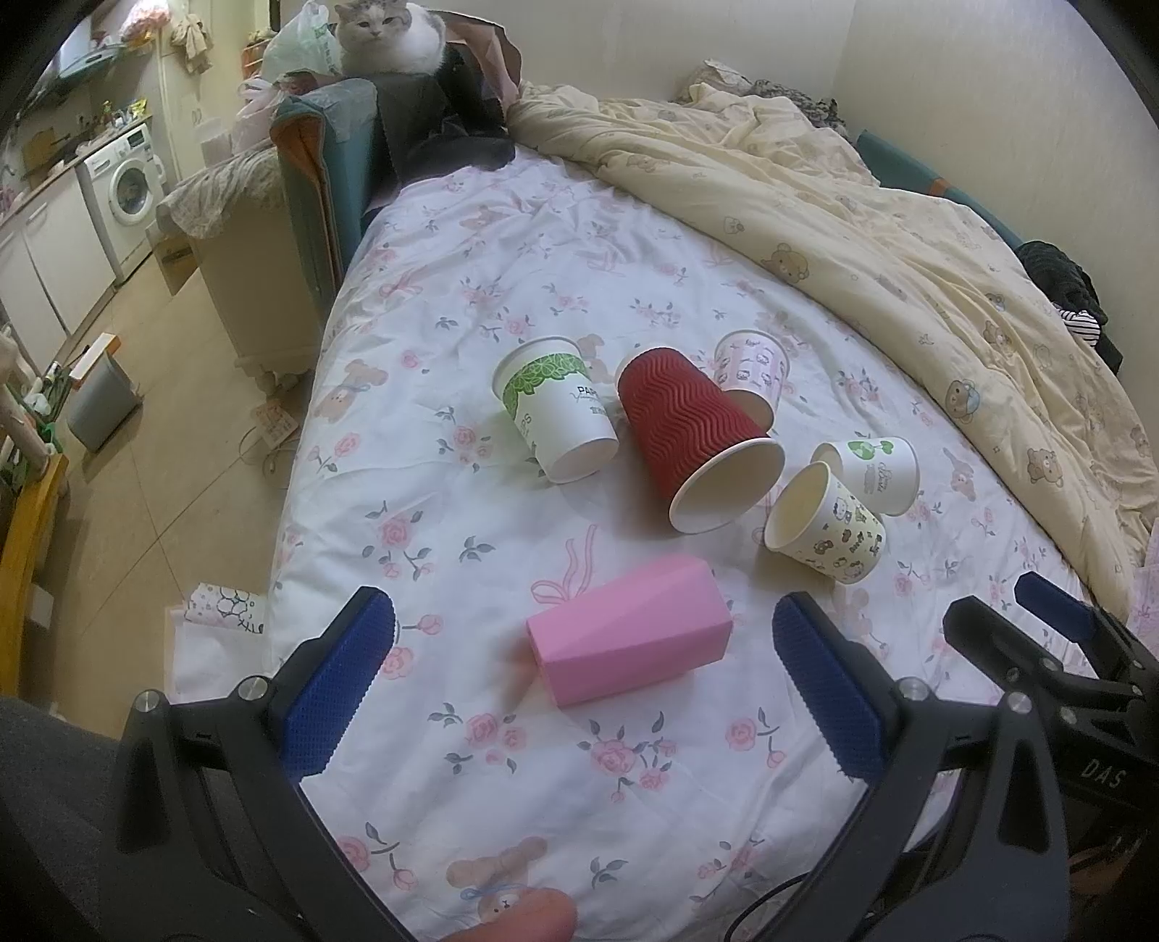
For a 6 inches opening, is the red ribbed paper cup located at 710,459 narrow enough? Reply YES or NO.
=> YES
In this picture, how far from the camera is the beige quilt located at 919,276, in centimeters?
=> 51.2
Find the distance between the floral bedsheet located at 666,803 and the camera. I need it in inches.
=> 7.3
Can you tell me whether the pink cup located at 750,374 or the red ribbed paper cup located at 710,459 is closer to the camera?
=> red ribbed paper cup
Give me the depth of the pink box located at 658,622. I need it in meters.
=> 0.202
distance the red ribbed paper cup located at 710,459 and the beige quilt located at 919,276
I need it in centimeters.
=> 61.2
